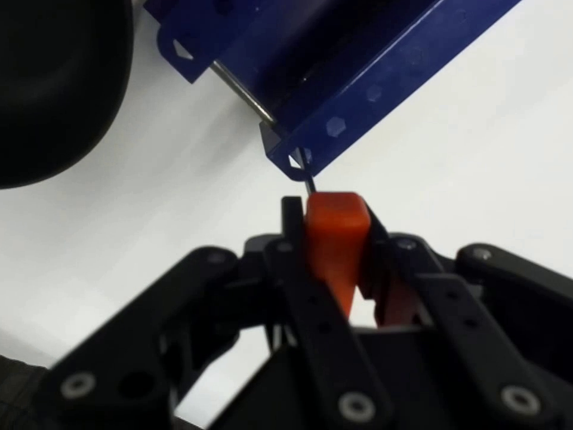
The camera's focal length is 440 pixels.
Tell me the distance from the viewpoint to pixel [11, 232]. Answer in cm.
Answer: It's 29.8 centimeters away.
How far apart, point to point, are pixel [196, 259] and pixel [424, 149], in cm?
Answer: Best guess: 24.4 centimeters.
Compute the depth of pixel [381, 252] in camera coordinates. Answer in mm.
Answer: 139 millimeters.
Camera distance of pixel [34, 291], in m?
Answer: 0.320 meters.
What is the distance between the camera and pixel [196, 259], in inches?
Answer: Close to 4.6 inches.
